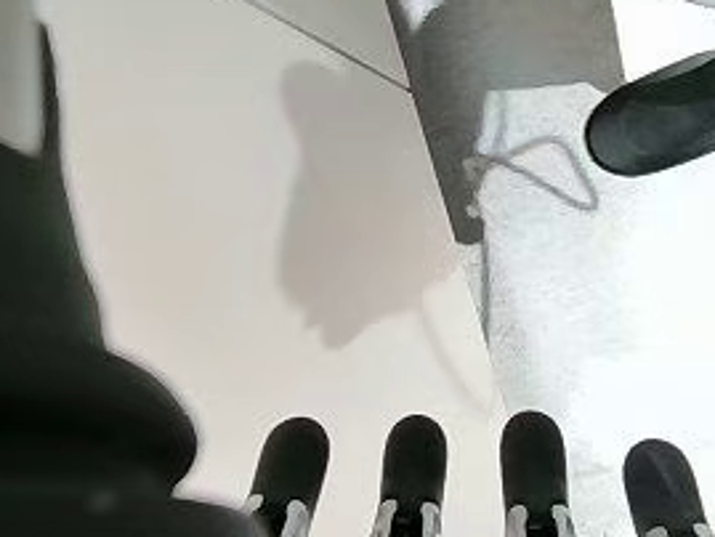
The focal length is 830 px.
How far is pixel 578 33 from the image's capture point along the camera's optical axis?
1.787 ft

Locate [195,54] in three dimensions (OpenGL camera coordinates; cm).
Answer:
(-4.5, 6.1, -24.7)

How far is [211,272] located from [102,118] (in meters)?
0.05

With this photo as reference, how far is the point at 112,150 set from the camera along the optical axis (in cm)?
19.4

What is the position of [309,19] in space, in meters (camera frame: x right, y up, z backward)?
(-0.018, 0.105, -0.356)

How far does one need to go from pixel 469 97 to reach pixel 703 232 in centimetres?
18.3

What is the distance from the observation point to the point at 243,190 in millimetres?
252

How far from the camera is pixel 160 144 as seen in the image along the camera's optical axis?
21.4 centimetres

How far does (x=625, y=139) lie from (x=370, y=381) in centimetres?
29.5

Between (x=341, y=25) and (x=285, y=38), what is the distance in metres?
0.09

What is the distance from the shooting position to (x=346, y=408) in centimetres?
27.9

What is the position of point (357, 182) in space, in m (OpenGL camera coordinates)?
(0.001, 0.038, -0.362)

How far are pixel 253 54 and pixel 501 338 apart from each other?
1.116 ft

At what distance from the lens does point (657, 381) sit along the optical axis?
21.58 inches

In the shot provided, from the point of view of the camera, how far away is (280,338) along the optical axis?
0.25 meters

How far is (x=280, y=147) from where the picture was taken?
287 millimetres

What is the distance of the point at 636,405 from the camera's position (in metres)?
0.55

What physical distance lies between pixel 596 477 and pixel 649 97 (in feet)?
0.86
